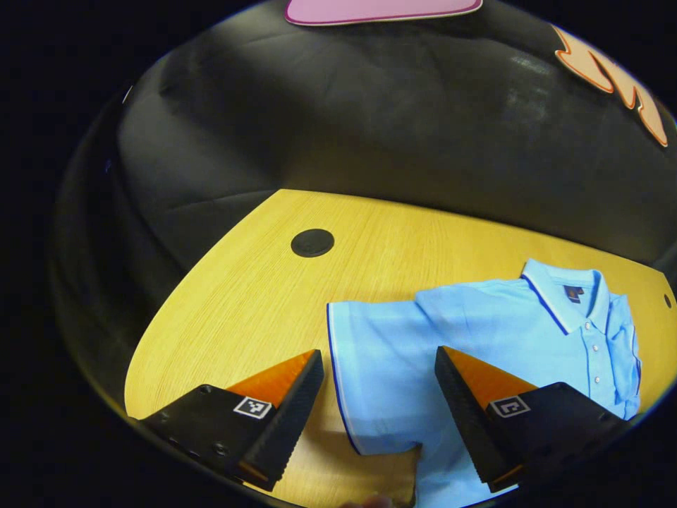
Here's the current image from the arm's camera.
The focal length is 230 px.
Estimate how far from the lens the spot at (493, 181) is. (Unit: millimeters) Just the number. 229
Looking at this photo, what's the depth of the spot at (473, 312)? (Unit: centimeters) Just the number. 16.8
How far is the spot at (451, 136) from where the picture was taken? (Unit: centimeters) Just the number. 20.7
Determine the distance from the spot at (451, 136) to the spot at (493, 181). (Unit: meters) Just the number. 0.090
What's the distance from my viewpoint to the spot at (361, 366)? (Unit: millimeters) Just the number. 147
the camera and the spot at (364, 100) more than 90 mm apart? yes
